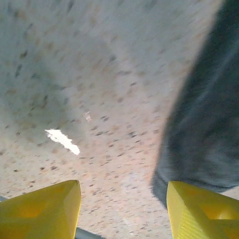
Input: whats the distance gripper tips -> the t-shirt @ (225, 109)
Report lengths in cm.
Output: Distance is 8.9cm.
